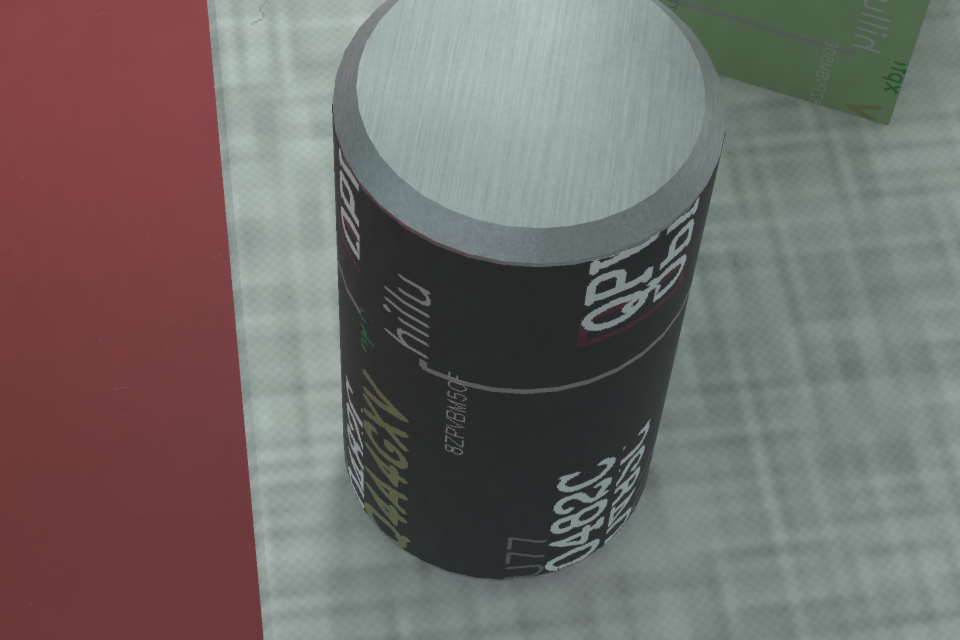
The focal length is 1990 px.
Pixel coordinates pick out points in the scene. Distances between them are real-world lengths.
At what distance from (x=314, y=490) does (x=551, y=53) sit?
13.0 centimetres

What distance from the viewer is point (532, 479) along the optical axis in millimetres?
376

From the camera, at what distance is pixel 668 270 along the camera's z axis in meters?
0.336

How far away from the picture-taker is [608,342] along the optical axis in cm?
34.2

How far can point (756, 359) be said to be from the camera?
0.448 meters

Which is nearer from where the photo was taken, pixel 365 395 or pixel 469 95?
pixel 469 95

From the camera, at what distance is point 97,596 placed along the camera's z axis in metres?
1.185

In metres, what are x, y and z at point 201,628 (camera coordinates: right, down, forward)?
(-0.164, 0.182, 1.176)

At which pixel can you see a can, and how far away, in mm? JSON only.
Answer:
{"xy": [515, 267], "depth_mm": 317}

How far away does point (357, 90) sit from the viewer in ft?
1.079

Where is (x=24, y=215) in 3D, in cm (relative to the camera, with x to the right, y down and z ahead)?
(-30.5, -7.0, 133.6)

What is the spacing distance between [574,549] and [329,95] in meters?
0.140

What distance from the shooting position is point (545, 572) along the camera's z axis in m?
0.411

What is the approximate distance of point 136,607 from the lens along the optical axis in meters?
1.182

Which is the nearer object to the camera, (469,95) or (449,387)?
(469,95)

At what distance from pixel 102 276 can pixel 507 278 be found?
1.023 meters

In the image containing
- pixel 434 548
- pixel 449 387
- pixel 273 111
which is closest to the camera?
pixel 449 387

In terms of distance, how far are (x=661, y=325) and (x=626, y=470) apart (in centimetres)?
5.0
